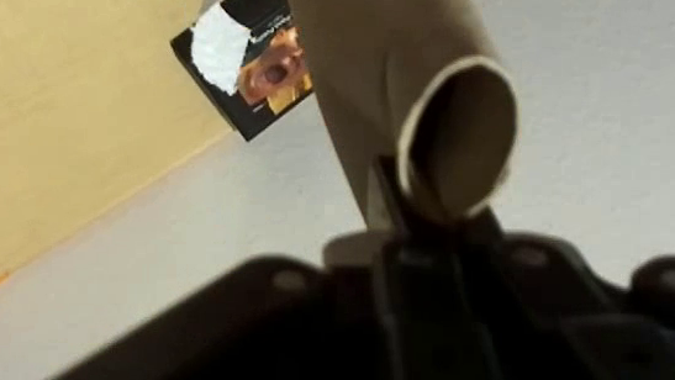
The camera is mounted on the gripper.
Q1. Kindly provide the distance between pixel column 221, row 111 and pixel column 400, row 137.
a) 82.6 cm
b) 132.7 cm
A1. a

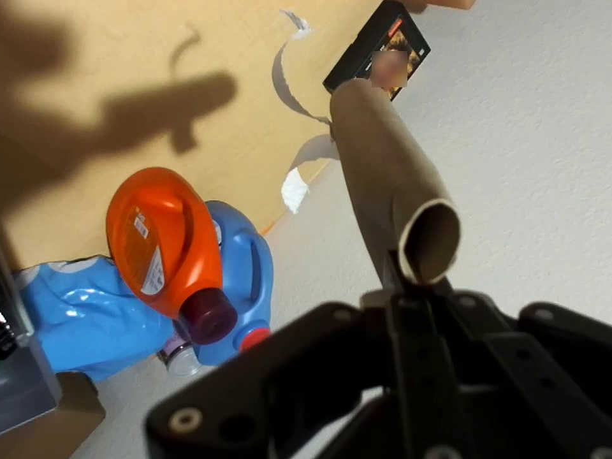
Q2. Kindly provide the distance between pixel column 544, row 72 and pixel column 343, row 239.
a) 206.4 cm
b) 49.1 cm
c) 100.7 cm
d) 24.0 cm
A2. b

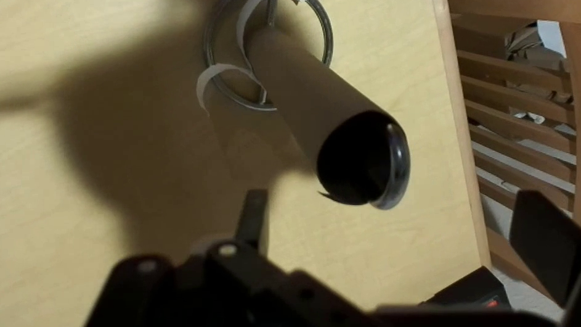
Q3. Kindly provide the distance between pixel column 63, row 89 and pixel column 413, row 50.
a) 26.1 cm
b) 73.2 cm
c) 51.9 cm
d) 36.8 cm
A3. d

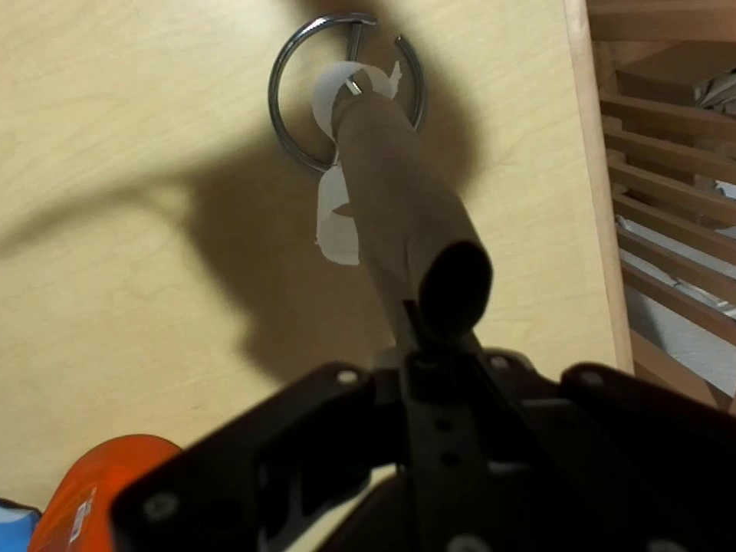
Q4. Kindly provide the distance between pixel column 37, row 530 and pixel column 194, row 45.
a) 34.4 cm
b) 52.0 cm
A4. b

